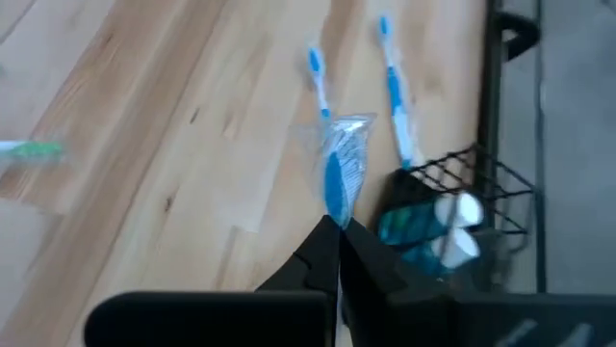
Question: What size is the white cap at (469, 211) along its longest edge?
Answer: 3.1 centimetres

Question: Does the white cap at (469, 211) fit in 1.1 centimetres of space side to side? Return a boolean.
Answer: false

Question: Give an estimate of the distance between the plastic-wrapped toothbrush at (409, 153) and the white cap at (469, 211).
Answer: 12.7 centimetres

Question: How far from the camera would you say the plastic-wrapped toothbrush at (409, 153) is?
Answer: 33.5 centimetres

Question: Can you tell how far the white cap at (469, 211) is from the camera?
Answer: 21.8 centimetres

